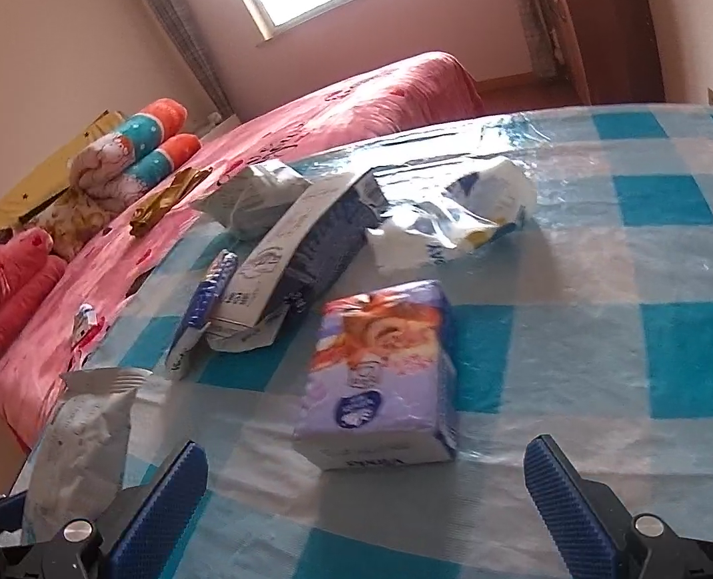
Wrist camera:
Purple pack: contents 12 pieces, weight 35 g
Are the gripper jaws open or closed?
The gripper jaws are open.
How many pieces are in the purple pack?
The purple pack contains 12 pieces.
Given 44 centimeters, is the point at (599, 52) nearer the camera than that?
Nope
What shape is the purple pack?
A rectangular block
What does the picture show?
A gripper's two jaws reach toward a small purple and orange pack on a table with a blue and white checked cover, with other packages around it and a pink-covered bed behind.
